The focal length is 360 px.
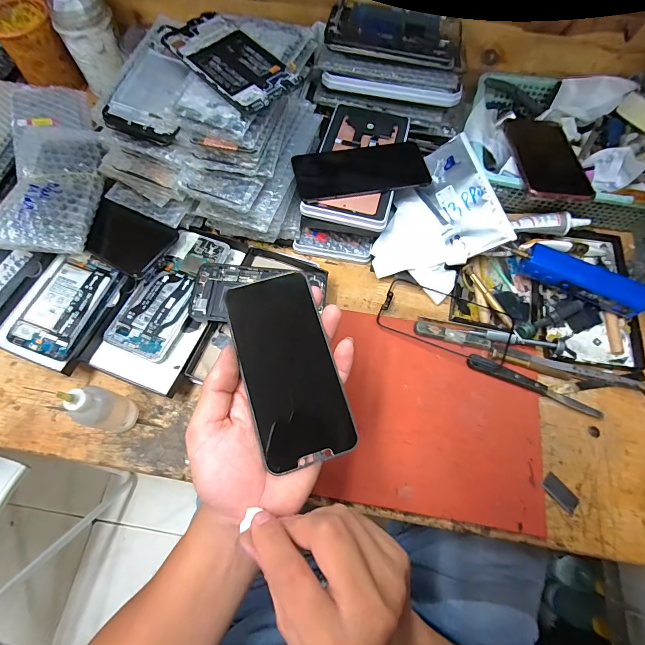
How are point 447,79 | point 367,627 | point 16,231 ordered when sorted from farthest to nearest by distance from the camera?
point 447,79 → point 16,231 → point 367,627

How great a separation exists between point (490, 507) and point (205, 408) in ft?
0.955

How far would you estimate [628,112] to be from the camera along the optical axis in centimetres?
44.6

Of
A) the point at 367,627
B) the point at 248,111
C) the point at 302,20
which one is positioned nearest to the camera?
the point at 367,627

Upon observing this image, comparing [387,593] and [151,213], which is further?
[151,213]

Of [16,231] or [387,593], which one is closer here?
[387,593]

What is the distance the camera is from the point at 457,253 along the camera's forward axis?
422 mm

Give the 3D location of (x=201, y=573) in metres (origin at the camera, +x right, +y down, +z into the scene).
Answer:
(-0.084, 0.175, 0.247)

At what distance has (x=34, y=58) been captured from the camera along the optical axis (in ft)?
1.636

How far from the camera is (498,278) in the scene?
1.479ft

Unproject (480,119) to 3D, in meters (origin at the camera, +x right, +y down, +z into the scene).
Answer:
(0.199, -0.255, 0.457)

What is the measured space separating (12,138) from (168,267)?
255 mm

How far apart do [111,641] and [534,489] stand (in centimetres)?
38.4

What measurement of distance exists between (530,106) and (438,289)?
29.5 cm

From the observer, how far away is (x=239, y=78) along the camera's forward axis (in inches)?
13.48

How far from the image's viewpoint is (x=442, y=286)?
431 mm

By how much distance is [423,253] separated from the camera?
43.2 centimetres

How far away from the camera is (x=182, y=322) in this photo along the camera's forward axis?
0.394 m

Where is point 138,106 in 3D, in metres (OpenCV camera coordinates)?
(-0.186, -0.217, 0.364)

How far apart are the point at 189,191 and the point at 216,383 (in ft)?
0.783

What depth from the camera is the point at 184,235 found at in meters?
0.436

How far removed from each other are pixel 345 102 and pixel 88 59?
35.0 centimetres

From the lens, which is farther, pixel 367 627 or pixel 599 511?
pixel 599 511
